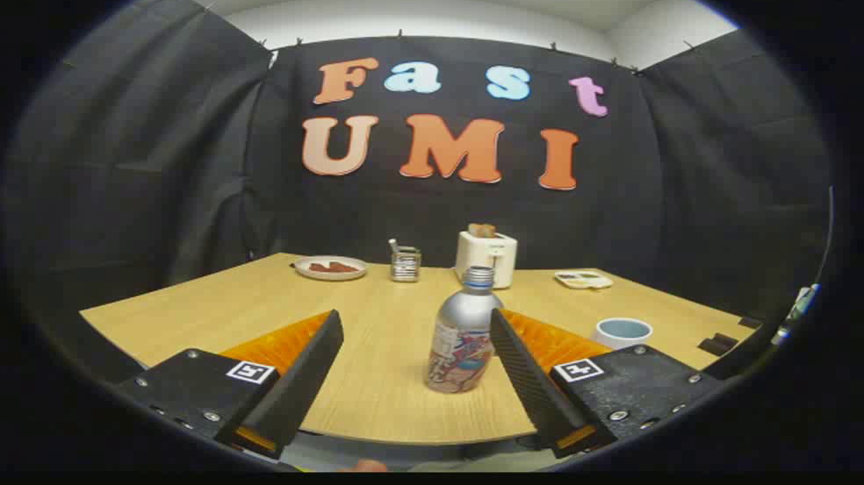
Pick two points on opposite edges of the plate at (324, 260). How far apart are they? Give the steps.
True size ~ 20.5 cm
Edge pixels: (294, 267), (366, 267)
Size in the image = 366 - 294 = 72 px
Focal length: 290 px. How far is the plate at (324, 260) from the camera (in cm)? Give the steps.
Distance = focal length * true size / size in the image = 290 * 20.5 / 72 = 82.6 cm
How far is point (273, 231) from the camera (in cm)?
97.9
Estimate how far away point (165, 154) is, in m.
0.655
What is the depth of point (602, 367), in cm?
6.4
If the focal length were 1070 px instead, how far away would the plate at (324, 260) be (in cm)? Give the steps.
Distance = focal length * true size / size in the image = 1070 * 20.5 / 72 = 304.7 cm
